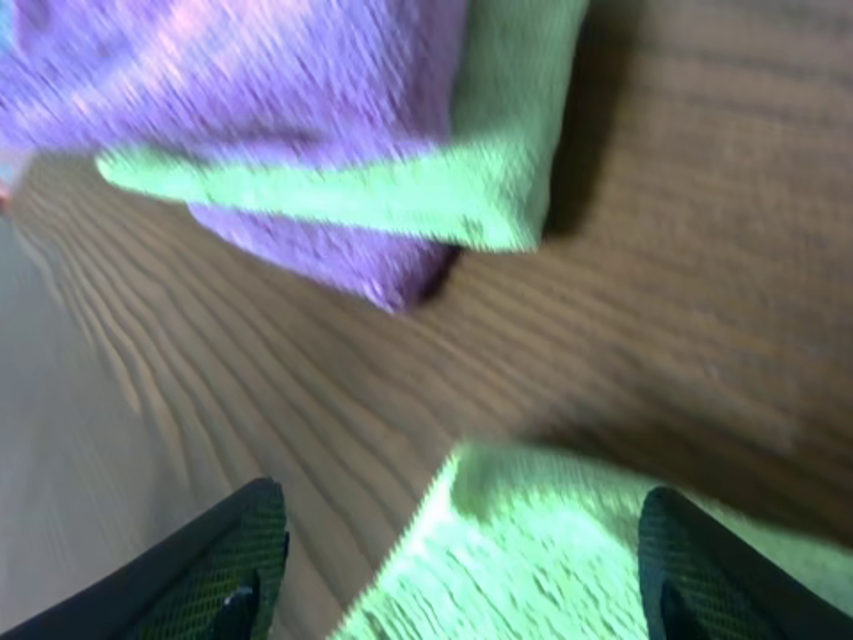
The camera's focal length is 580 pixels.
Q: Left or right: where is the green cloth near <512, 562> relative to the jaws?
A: right
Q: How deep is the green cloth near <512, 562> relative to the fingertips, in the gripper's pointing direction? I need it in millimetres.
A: 27 mm
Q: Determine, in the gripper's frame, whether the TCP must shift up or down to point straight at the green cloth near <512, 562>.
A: down
